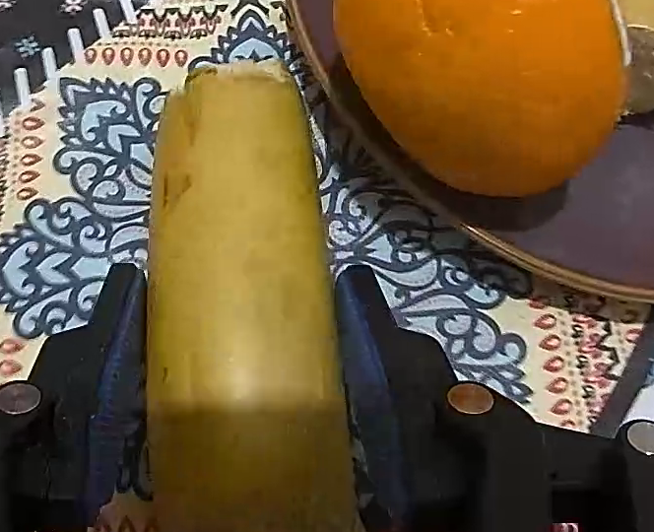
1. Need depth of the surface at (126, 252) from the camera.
13.8cm
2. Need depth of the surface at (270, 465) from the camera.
9.8cm
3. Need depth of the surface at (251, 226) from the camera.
11.2cm
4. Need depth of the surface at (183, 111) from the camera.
12.3cm
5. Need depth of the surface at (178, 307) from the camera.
10.7cm
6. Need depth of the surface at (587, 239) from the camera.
13.8cm
